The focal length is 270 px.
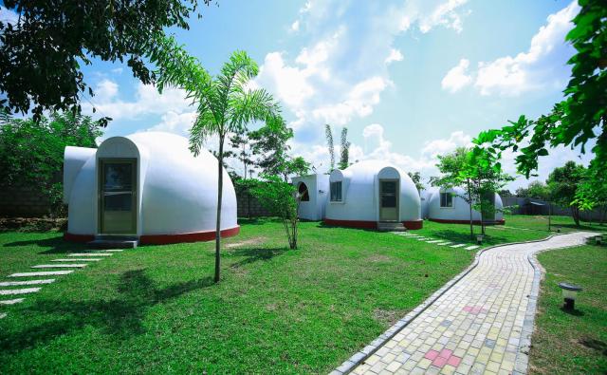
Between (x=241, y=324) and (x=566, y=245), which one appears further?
(x=566, y=245)

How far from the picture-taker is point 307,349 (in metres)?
3.56

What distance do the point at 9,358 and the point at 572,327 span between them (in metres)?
7.91

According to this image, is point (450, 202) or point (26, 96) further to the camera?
point (450, 202)

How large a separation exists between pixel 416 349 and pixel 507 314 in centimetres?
248

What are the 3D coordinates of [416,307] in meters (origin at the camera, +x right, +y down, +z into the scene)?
(2.08, 2.20, 5.05)

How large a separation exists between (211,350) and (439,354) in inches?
117

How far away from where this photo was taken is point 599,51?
145cm

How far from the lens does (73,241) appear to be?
34.3ft

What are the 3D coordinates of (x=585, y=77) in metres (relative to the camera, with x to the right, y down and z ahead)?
(1.57, -0.61, 1.53)

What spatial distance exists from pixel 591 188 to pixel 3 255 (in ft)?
47.5

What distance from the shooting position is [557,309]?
5172mm

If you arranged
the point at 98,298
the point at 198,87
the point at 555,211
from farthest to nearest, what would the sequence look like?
the point at 555,211 → the point at 198,87 → the point at 98,298

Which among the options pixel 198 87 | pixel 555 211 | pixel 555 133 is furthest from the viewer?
pixel 555 211

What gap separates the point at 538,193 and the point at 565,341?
6291cm

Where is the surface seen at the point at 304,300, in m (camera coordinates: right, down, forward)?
(0.03, 2.13, 5.18)

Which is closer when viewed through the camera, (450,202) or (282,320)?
(282,320)

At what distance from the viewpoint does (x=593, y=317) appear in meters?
4.88

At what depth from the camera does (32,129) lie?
1512 cm

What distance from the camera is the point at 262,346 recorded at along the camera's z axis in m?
3.59

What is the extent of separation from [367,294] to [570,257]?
10134 mm

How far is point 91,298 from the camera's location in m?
5.11

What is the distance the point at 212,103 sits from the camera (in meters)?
6.34
